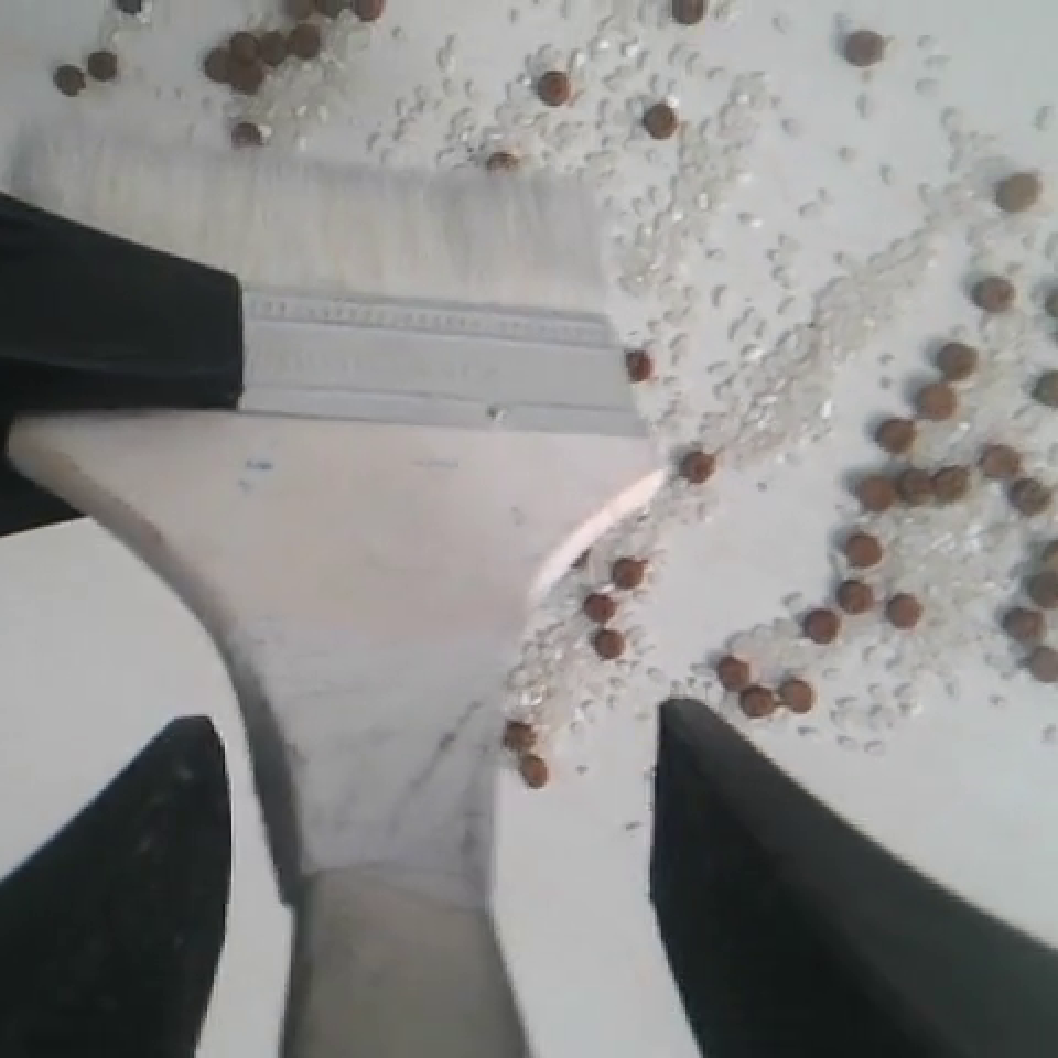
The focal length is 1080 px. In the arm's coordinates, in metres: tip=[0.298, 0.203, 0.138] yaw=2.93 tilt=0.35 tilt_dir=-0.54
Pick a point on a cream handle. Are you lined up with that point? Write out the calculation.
Cream handle: at (380, 574)
Spot straight below the gripper: (433, 792)
Offset right in the image ≈ -0.010 m
Offset up in the image ≈ 0.020 m
Image right, in the arm's axes = (cos(yaw), sin(yaw)) = (cos(2.93), sin(2.93)) = (-0.978, 0.210)
Image up, in the arm's axes = (-sin(yaw), cos(yaw)) = (-0.210, -0.978)
Move = offset right × image right + offset up × image up = -0.010 × (-0.978, 0.210) + 0.020 × (-0.210, -0.978) = (0.006, -0.022) m
Goal = tip + move = (0.298, 0.203) + (0.006, -0.022) = (0.304, 0.181) m
Length of the move = √(0.006² + (-0.022)²) = 0.023 m
Lined up (within 0.02 m)? 0.023 ≥ 0.02, so no
